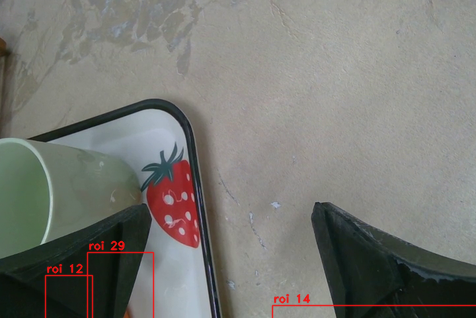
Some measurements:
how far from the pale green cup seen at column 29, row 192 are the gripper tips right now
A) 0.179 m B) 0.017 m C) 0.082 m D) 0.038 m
A
